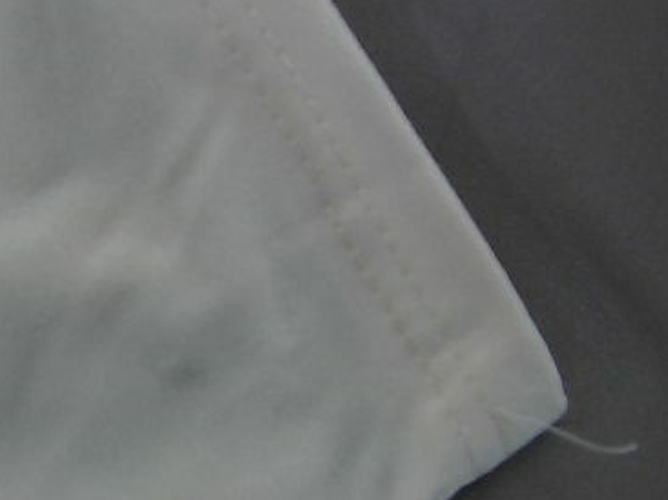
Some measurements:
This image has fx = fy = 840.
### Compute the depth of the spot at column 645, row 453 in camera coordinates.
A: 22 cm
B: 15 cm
B

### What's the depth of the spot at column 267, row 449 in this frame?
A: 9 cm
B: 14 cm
B

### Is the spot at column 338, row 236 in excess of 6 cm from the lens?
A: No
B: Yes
B

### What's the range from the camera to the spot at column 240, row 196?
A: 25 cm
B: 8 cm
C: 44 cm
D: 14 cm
D

